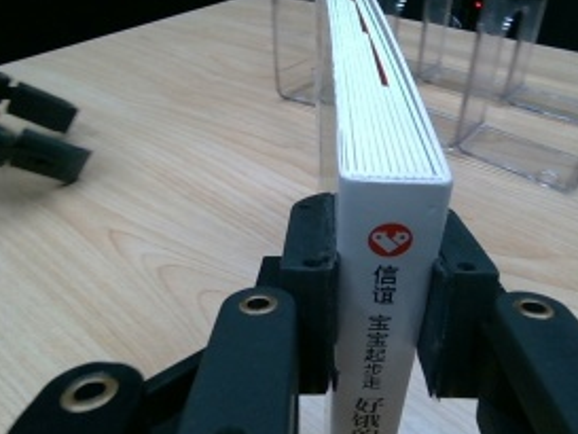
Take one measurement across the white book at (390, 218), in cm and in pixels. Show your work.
Actual span: about 1.7 cm
Edges: (337, 220), (445, 217)
Apparent span = sqrt((445 - 337)^2 + (220 - 217)^2) = 108 px
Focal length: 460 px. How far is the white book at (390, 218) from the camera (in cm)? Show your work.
Distance from the camera = focal length * actual span / apparent span = 460 * 1.7 / 108 = 7.2 cm
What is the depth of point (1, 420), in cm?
16.9
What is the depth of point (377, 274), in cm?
7.8
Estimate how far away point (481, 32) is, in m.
0.265
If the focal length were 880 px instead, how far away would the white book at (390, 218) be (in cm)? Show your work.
Distance from the camera = focal length * actual span / apparent span = 880 * 1.7 / 108 = 13.9 cm
